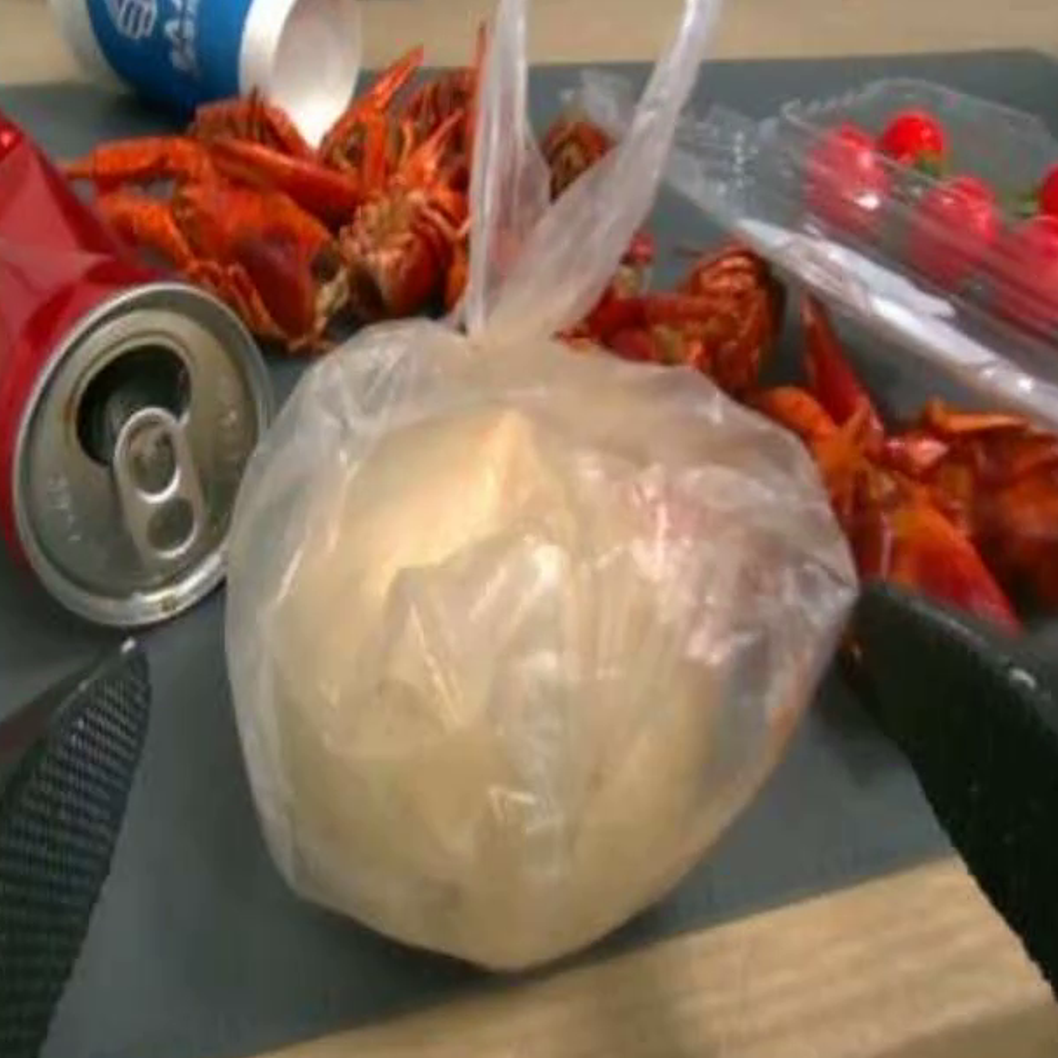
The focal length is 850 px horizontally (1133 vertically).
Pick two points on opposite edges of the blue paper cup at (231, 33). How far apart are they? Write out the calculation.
Actual size ≈ 12.6 cm
Edges: (63, 33), (358, 33)
Size in pixels = 358 - 63 = 295 px
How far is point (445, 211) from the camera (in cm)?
26.2
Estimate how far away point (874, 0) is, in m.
0.65
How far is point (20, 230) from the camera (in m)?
0.19
